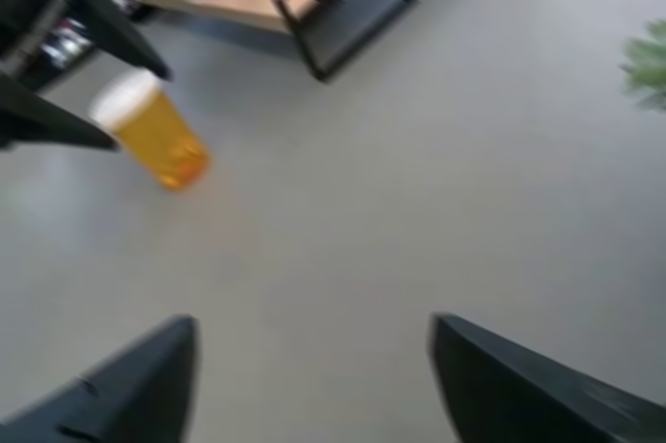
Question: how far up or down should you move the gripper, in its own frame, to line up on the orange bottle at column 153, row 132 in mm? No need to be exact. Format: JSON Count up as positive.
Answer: {"up_mm": 25}

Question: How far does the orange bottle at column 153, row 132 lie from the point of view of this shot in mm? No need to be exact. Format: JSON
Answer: {"estimate_mm": 287}

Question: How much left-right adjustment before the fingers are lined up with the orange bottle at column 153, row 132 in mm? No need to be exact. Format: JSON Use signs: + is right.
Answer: {"right_mm": -87}

